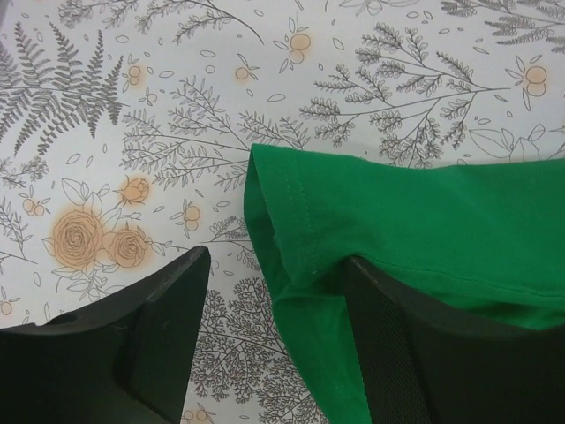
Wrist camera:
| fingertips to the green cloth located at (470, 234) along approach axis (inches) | 1.0 |
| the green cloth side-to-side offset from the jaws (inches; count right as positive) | 4.0 |
